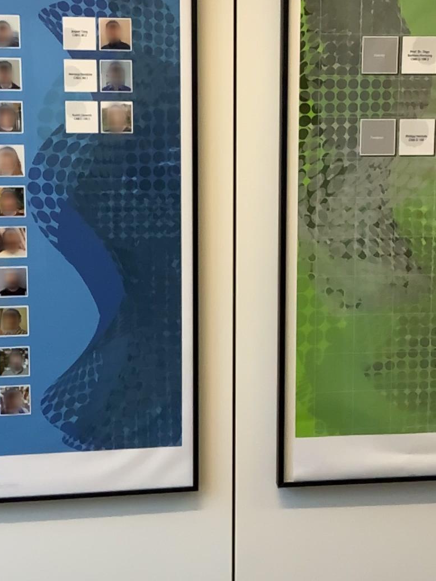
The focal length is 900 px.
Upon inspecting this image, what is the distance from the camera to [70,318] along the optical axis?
6.12 feet

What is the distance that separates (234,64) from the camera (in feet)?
5.90

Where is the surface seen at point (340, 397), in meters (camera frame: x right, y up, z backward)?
(0.26, -0.23, -1.95)

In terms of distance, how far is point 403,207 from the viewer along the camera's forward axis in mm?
1873

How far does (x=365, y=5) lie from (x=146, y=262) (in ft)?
2.26

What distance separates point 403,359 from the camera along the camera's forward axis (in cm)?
195

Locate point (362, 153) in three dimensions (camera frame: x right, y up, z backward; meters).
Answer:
(0.30, 0.28, -1.84)

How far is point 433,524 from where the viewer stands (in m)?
2.07

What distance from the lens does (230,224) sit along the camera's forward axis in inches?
73.8

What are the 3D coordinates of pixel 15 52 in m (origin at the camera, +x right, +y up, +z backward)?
(-0.39, 0.46, -1.73)

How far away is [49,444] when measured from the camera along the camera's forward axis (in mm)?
1922

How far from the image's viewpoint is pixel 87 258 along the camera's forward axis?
1840 millimetres

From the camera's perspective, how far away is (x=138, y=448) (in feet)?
6.39
